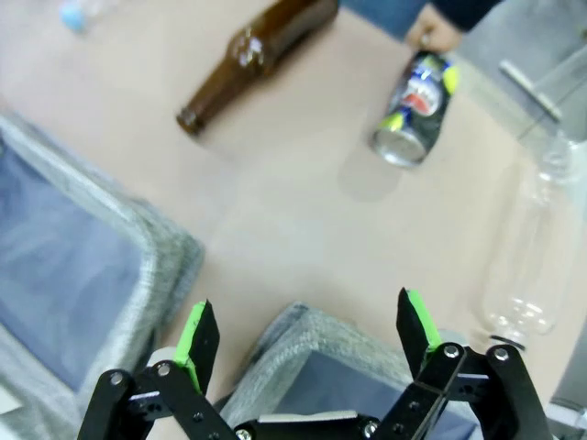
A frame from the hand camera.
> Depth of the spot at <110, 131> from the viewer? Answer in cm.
Roughly 27.2 cm from the viewpoint.
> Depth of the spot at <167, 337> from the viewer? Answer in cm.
Roughly 25.8 cm from the viewpoint.
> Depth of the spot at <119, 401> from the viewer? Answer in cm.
Roughly 7.7 cm from the viewpoint.
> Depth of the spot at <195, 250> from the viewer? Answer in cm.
Roughly 26.5 cm from the viewpoint.
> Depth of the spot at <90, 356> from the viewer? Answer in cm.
Roughly 24.5 cm from the viewpoint.
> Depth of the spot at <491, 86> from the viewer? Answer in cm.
Roughly 120.8 cm from the viewpoint.
